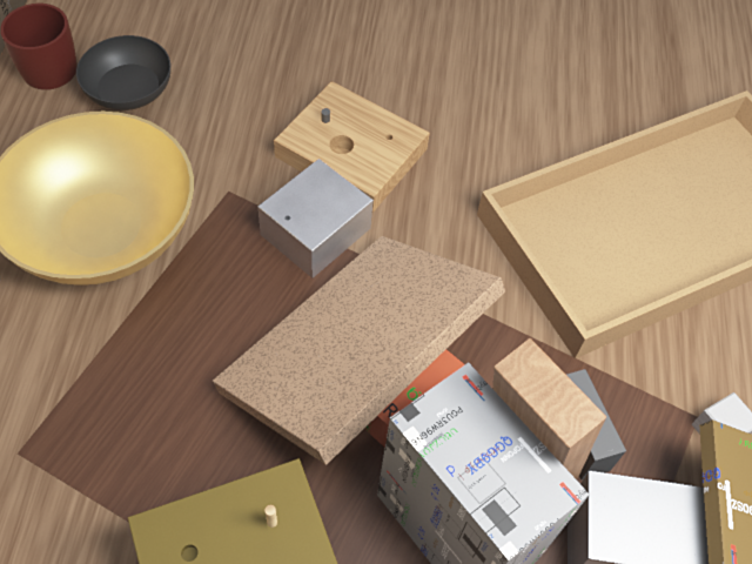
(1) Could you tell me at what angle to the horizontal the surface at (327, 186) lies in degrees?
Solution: 0
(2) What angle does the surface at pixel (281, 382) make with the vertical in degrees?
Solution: 61
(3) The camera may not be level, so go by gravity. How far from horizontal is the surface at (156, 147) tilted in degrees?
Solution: 64
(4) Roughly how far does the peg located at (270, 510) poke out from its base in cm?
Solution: 2.3
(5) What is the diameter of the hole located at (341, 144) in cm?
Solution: 2.0
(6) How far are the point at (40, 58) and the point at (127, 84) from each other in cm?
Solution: 7.5
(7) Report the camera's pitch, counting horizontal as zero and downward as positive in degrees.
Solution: 58
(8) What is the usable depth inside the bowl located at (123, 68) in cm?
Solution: 2.1
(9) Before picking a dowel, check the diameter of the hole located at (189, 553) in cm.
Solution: 1.0
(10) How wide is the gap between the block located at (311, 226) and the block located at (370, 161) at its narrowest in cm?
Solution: 0.5
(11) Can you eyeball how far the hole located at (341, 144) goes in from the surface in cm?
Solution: 1.6
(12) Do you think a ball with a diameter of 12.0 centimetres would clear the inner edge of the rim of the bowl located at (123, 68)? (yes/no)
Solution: no
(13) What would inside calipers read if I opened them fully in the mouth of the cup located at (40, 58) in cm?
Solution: 5.1
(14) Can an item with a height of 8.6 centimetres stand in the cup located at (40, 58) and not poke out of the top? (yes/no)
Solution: no
